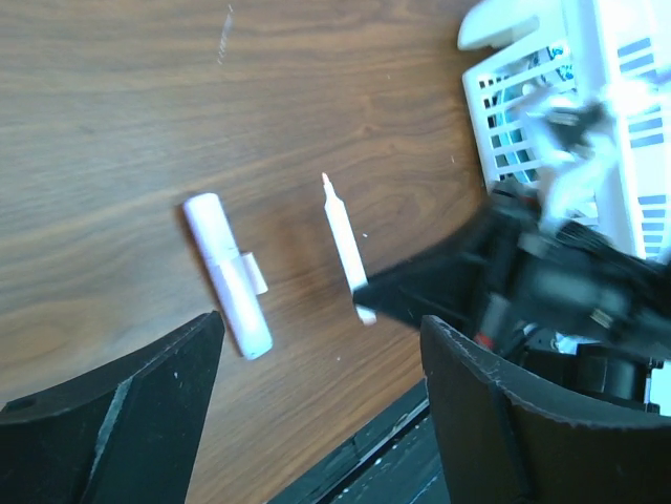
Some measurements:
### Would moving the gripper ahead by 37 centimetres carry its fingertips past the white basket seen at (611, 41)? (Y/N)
Y.

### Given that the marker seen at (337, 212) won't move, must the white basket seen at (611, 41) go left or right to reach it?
Left.

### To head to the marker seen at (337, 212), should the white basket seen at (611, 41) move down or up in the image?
Down.

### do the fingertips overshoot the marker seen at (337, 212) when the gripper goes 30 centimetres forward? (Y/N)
Y.

